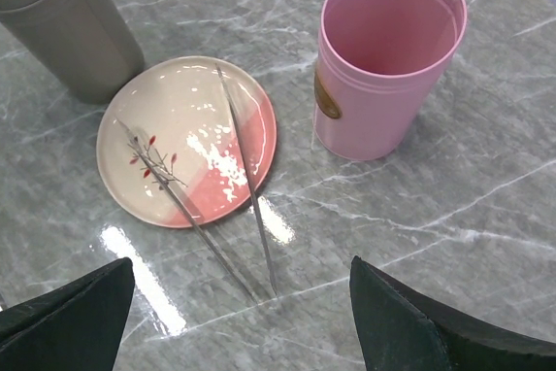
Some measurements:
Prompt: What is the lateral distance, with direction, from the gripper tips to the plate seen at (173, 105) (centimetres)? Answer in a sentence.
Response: Compared with the fingertips, the plate seen at (173, 105) sits off to the side by 9.2 cm left.

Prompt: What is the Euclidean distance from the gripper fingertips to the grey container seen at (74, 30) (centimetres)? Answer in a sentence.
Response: The distance from the fingertips to the grey container seen at (74, 30) is 33.7 cm.

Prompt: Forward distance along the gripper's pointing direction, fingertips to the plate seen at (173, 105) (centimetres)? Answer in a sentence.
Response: Measured along the approach axis, the fingertips are short of the plate seen at (173, 105) by 31.2 cm.

